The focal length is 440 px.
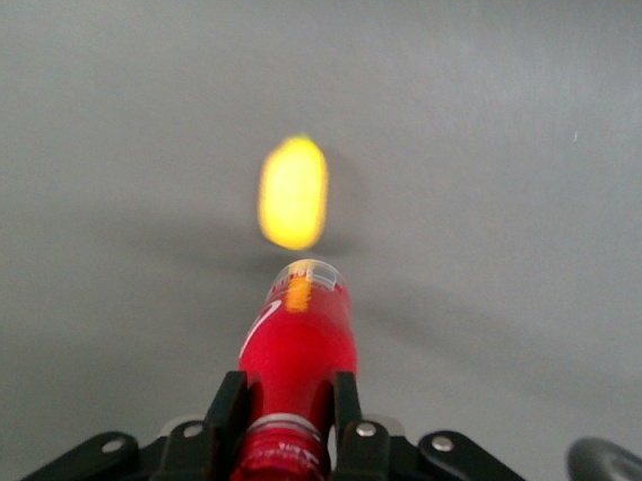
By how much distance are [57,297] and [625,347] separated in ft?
1.728

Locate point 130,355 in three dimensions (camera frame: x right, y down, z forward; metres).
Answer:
(-0.190, 0.115, 0.427)

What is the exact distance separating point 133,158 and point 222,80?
0.106 meters

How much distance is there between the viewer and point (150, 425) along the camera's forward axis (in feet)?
1.451

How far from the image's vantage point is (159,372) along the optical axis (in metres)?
0.427

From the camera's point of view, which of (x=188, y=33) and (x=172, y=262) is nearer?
(x=188, y=33)

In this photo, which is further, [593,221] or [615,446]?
[615,446]

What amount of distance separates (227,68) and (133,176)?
0.128 m

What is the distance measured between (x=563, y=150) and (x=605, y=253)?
9.3 centimetres

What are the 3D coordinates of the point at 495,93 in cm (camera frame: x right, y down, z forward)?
(13.6, -11.5, 34.3)

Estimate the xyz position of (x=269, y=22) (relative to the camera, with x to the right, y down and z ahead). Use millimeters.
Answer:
(-41, -176, 350)

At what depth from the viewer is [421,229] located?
14.61 inches

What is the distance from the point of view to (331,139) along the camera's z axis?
1.190ft

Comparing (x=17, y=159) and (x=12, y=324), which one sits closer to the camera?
(x=17, y=159)

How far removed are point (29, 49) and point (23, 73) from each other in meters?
0.022

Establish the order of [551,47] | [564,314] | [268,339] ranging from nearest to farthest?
[268,339] → [551,47] → [564,314]

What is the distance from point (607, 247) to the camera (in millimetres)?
359

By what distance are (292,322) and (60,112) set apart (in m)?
0.345

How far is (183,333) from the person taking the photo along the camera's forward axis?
41.6 cm

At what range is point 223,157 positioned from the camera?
375mm

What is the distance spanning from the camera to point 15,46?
374mm

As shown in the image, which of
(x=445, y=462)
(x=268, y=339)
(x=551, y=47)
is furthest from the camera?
(x=551, y=47)

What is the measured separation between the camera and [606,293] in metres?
0.367
